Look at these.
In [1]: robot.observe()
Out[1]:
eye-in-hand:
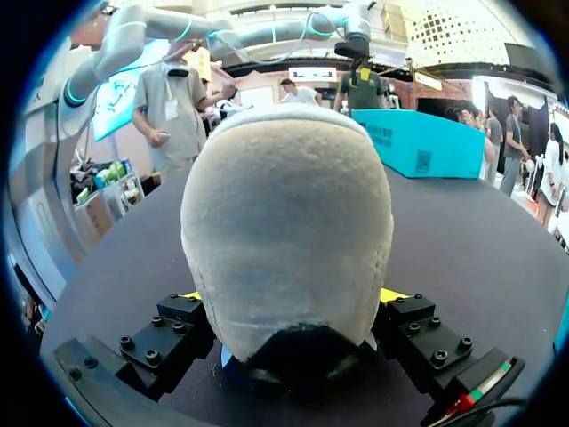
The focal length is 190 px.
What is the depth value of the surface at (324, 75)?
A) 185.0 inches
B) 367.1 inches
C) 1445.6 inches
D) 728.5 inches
A) 185.0 inches
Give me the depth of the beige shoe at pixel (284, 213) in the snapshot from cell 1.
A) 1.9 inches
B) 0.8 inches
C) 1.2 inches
A) 1.9 inches
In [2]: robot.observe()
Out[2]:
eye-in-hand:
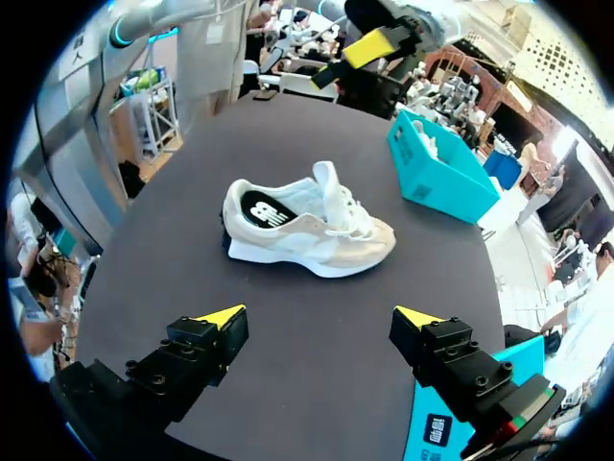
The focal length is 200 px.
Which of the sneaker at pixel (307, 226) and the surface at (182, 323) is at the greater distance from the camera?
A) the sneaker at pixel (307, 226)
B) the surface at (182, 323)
A) the sneaker at pixel (307, 226)
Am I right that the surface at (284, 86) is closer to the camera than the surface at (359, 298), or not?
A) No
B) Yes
A) No
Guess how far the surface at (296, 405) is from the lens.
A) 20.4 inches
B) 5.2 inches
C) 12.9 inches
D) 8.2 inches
D) 8.2 inches
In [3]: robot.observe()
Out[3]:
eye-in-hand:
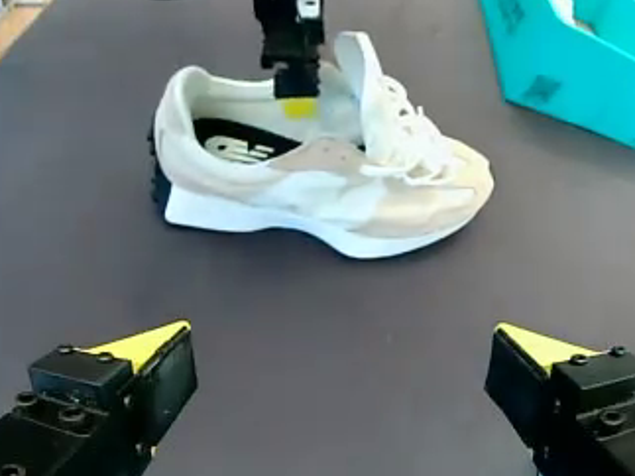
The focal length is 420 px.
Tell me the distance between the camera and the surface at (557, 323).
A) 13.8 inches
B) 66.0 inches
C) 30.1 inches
A) 13.8 inches
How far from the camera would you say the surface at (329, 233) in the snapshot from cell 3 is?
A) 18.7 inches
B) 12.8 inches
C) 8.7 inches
B) 12.8 inches
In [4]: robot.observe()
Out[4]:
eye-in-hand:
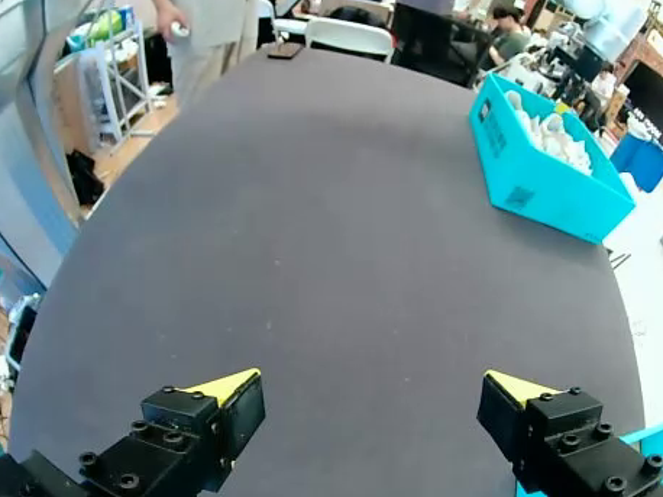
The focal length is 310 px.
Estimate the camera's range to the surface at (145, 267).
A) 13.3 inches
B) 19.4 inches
A) 13.3 inches
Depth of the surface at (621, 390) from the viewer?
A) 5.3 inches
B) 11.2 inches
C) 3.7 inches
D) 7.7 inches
B) 11.2 inches
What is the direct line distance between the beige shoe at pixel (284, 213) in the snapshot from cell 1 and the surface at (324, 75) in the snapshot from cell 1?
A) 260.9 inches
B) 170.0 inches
A) 260.9 inches
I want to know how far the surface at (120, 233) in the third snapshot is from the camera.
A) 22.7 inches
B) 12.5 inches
B) 12.5 inches
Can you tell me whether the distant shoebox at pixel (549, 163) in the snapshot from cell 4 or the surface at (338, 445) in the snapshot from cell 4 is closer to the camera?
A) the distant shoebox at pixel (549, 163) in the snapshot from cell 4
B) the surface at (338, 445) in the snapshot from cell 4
B) the surface at (338, 445) in the snapshot from cell 4
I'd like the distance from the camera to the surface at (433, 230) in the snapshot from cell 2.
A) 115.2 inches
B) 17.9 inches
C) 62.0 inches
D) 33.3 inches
B) 17.9 inches
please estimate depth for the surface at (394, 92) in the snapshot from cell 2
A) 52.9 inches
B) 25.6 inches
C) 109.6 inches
A) 52.9 inches
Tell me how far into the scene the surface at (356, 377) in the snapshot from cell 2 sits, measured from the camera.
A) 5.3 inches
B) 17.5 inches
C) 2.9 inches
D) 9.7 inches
D) 9.7 inches
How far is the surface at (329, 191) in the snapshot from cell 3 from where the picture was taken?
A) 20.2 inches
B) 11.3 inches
B) 11.3 inches
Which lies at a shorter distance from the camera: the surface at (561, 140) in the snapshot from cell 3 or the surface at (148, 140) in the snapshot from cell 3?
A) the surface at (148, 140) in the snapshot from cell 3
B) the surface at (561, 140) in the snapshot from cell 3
A) the surface at (148, 140) in the snapshot from cell 3
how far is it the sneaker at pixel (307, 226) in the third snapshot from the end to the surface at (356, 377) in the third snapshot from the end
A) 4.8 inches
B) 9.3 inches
B) 9.3 inches
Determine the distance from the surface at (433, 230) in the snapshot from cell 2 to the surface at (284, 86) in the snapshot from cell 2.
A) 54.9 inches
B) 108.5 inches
A) 54.9 inches
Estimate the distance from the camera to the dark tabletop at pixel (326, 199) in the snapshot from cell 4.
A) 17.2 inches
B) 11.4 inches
A) 17.2 inches
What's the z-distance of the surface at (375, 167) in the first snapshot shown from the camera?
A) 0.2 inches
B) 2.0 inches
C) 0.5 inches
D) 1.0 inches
B) 2.0 inches
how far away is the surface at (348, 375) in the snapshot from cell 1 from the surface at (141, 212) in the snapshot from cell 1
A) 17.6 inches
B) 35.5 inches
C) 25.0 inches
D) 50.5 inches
A) 17.6 inches
